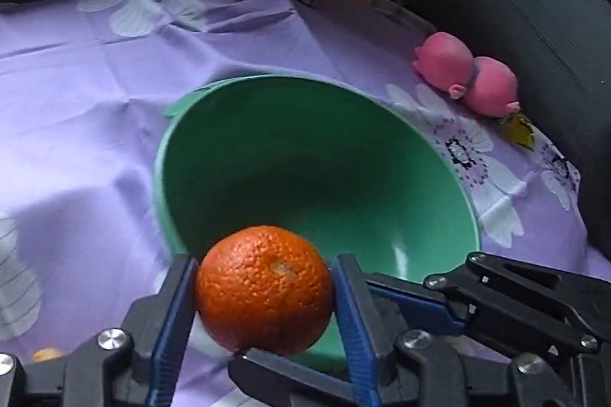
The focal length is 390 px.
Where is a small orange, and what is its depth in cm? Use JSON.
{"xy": [262, 281], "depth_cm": 9.8}
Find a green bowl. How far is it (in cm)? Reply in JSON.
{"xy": [301, 155], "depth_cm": 31.1}
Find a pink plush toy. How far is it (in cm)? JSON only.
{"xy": [485, 83], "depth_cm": 50.6}
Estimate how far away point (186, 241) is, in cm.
23.2
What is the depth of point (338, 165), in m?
0.312
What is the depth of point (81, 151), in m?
0.275
